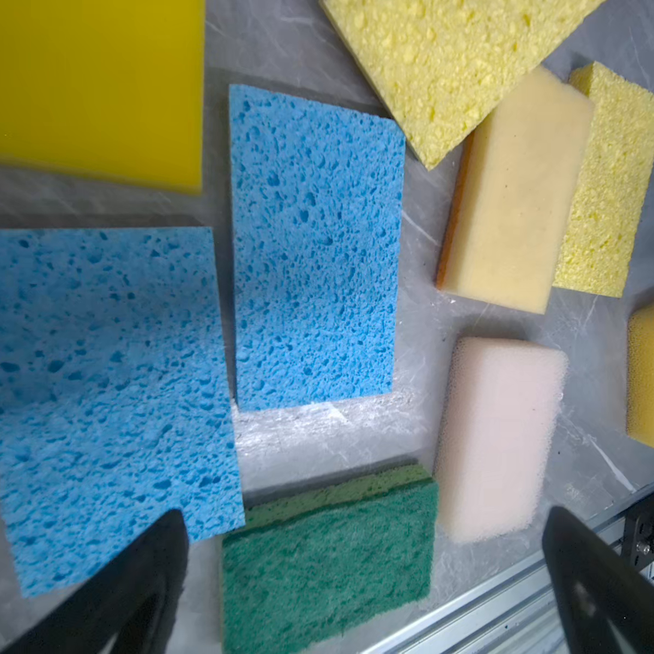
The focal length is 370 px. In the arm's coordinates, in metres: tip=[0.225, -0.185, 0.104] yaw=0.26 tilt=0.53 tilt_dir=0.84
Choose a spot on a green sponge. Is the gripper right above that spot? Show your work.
Green sponge: pixel (327, 565)
Going straight down, the gripper lands at: (284, 413)
Gap right in the picture: about 0.018 m
Gap up in the picture: about -0.077 m
Picture right, in the arm's axes = (cos(yaw), sin(yaw)) = (cos(0.26), sin(0.26)) = (0.966, 0.257)
Picture up, in the arm's axes = (-sin(yaw), cos(yaw)) = (-0.257, 0.966)
Move = gap right * picture right + gap up * picture up = 0.018 * (0.966, 0.257) + (-0.077) * (-0.257, 0.966) = (0.037, -0.070) m
Target = tip + move = (0.225, -0.185) + (0.037, -0.070) = (0.262, -0.255) m
Length of the move = sqrt(0.037^2 + (-0.070)^2) = 0.079 m
Lined up (within 0.02 m)? 0.079 >= 0.02, so no
